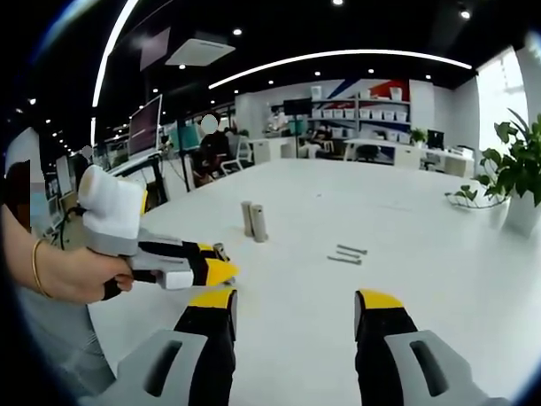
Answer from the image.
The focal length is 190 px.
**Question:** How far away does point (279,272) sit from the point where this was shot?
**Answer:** Close to 25.5 cm.

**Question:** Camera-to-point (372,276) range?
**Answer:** The depth is 21.7 cm.

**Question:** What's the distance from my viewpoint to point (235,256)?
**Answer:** The camera is 29.9 cm from point (235,256).

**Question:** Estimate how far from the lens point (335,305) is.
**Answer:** About 18.7 cm from the camera.

